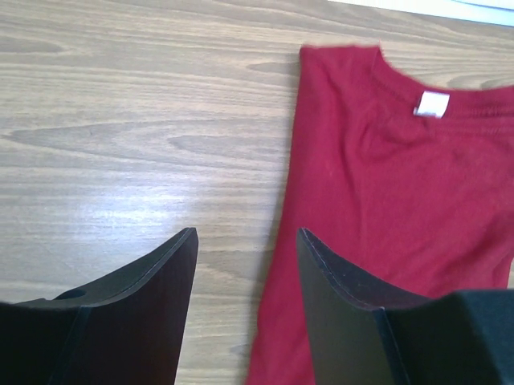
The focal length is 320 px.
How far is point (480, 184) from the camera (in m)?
0.292
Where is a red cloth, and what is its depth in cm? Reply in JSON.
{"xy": [407, 192], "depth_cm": 28.0}
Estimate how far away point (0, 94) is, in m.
0.237
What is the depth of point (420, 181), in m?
0.282
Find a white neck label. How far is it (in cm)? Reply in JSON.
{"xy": [434, 102], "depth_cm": 28.2}
